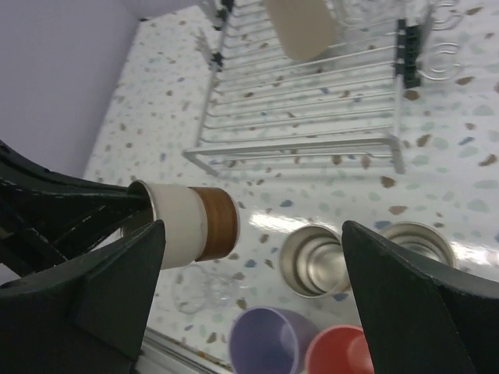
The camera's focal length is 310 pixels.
Query: Sweeping upward from the bottom border of the picture, would the taller beige cup at (199,217) be reached after the small cup at (269,338)?
Result: yes
Query: Turn the image a quarter turn anticlockwise: which of the taller beige cup at (199,217) or the small cup at (269,338) is then nearer the right-hand edge?
Result: the small cup
